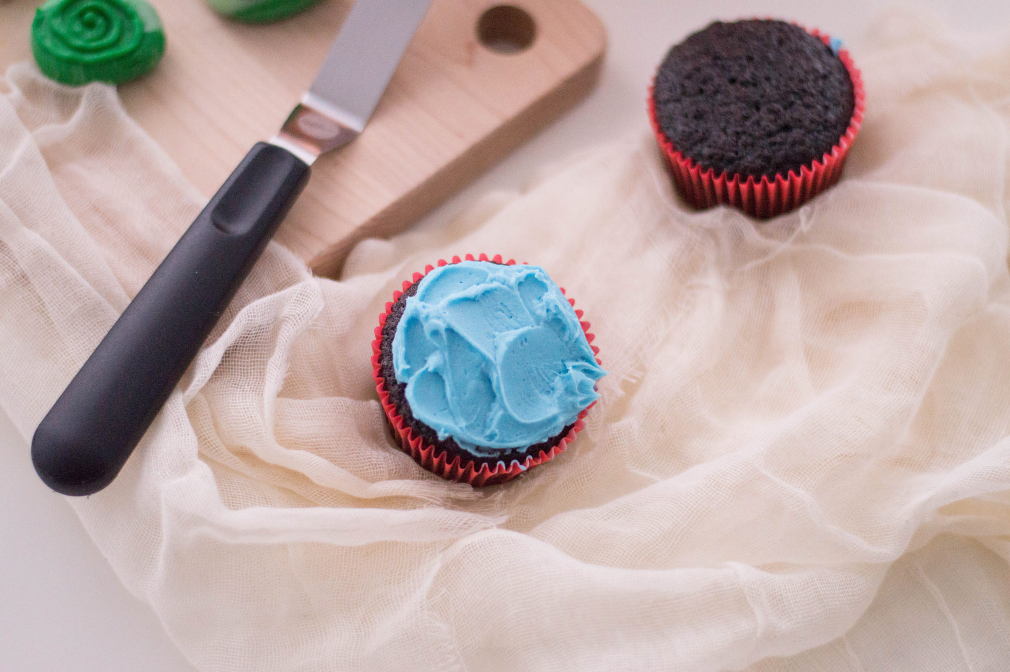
### Work out how far the unfrosted chocolate cupcake located at (x=754, y=114) is from the blue frosted cupcake located at (x=483, y=368). Measure in cm.
13.8 centimeters

### At what distance from the camera does the unfrosted chocolate cupcake located at (x=754, y=114) appear, in cm?
45.1 centimeters

### Next, the distance between the spot at (x=696, y=566) and the black spatula handle located at (x=164, y=327). Measure in cm.
17.1 centimeters

### what is distance of the blue frosted cupcake located at (x=483, y=368) to the camera
Measure in cm.
38.7 centimeters

### the depth at the black spatula handle, in cm?
39.1 centimeters

### What's the depth of the spot at (x=583, y=34) in this frame, in cm?
49.9 centimeters

